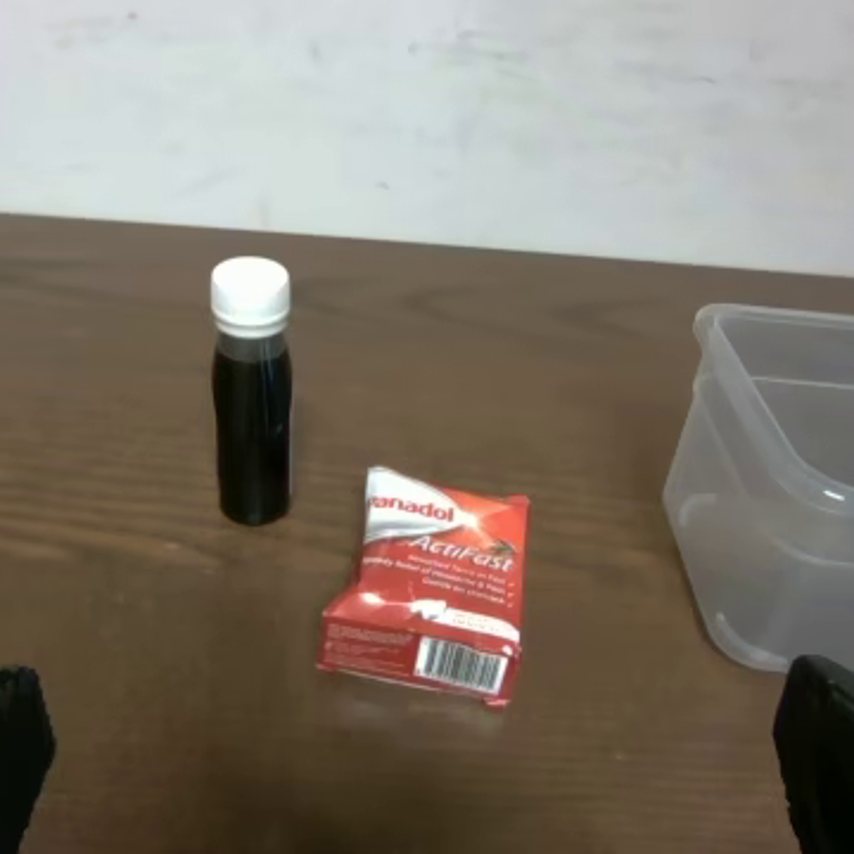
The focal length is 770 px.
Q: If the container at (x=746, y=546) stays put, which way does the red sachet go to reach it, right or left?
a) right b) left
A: a)
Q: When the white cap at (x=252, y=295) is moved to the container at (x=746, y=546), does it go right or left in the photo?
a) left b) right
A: b)
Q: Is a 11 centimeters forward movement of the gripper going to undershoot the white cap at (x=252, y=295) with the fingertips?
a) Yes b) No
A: a)
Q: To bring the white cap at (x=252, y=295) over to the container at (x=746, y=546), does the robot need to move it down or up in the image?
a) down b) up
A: a)
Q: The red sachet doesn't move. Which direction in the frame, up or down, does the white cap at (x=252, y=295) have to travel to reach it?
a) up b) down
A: b)
